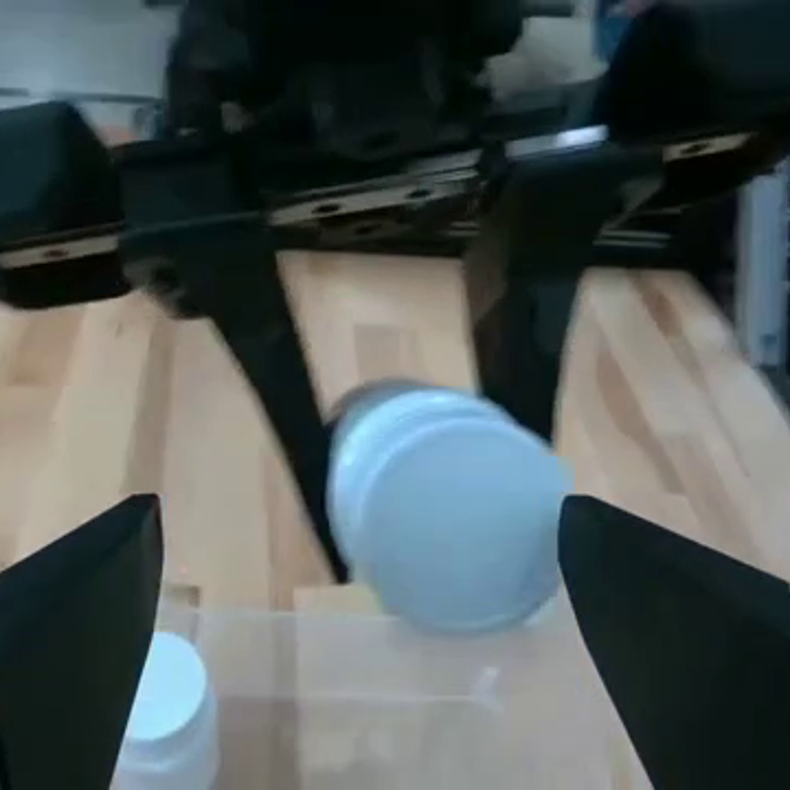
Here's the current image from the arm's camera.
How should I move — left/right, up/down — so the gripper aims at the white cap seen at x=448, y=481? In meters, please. right: 0.013 m, then up: 0.006 m
